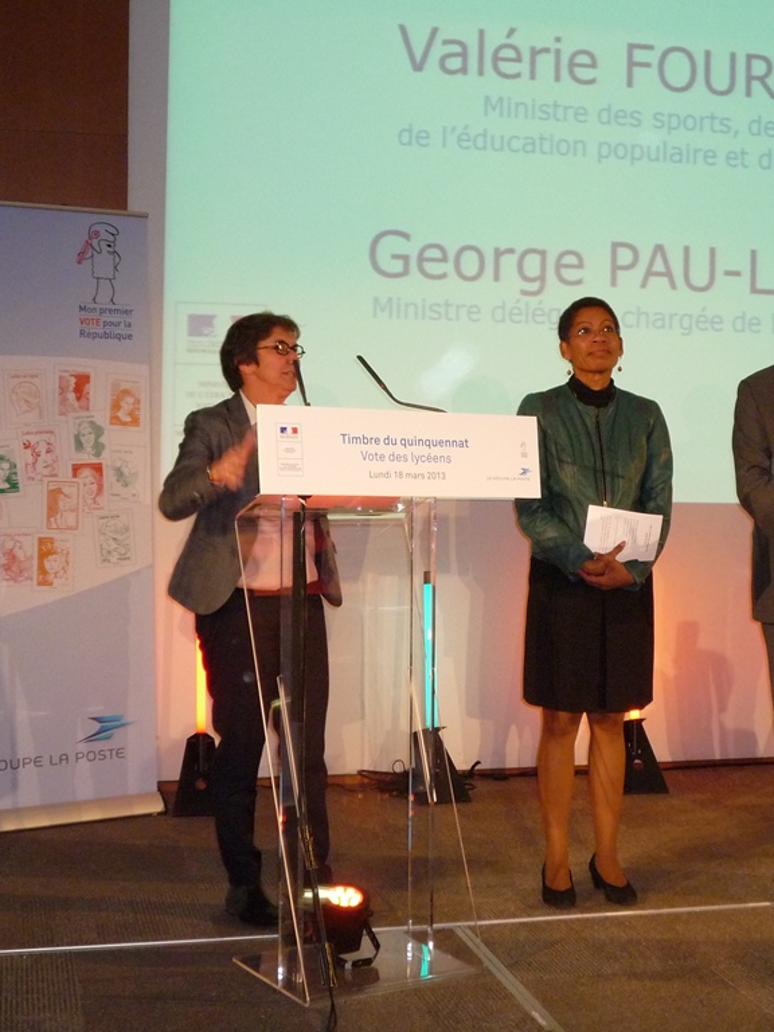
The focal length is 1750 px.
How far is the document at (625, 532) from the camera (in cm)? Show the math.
Edges: (584, 529), (659, 541)
Real size ≈ 21.0 cm
Size in the image = √((659 − 584)² + (541 − 529)²) = 76 px
Depth = focal length × real size ÷ size in the image = 1750 × 21.0 ÷ 76 = 483.6 cm
